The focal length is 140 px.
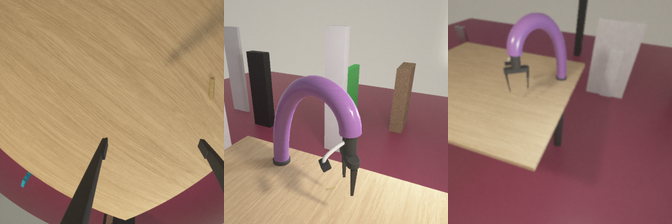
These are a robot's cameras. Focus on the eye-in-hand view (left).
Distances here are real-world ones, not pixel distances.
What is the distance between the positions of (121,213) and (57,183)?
251mm

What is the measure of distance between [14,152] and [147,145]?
38.5cm

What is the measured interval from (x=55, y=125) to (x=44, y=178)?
8.64 inches

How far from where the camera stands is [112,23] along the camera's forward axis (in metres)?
0.191

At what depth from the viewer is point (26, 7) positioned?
0.616 ft

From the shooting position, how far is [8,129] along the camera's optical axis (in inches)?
12.42

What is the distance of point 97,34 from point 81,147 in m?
0.226

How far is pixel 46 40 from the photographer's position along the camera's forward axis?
214 millimetres

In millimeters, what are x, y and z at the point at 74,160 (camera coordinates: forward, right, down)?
(320, -90, 116)

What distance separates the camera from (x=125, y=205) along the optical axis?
387 millimetres

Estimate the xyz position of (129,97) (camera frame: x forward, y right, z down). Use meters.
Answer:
(0.239, 0.030, -0.025)

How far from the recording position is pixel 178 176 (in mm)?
307

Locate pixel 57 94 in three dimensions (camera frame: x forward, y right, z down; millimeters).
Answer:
(254, -104, -33)

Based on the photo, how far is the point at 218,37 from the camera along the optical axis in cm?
16.9

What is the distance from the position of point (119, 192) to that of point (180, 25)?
416mm

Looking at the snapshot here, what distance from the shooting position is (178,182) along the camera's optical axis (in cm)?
31.6

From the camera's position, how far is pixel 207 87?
8.27 inches

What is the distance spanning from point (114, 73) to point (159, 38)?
9.3cm
